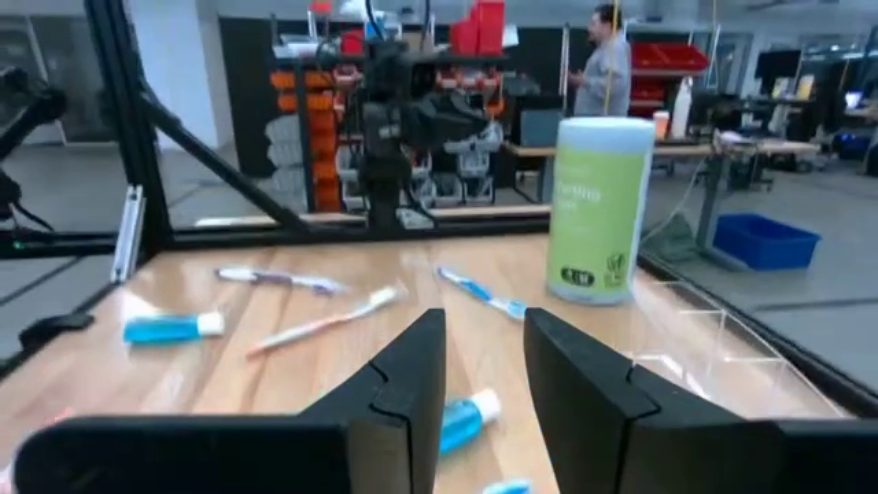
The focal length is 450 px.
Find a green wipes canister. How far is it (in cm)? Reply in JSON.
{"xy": [605, 144], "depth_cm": 47.0}
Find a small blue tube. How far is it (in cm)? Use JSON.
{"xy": [468, 413], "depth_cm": 33.8}
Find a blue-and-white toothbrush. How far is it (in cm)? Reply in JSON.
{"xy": [511, 306], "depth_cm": 53.4}
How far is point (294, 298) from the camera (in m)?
0.55
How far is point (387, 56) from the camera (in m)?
0.57
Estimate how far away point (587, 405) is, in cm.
7.0
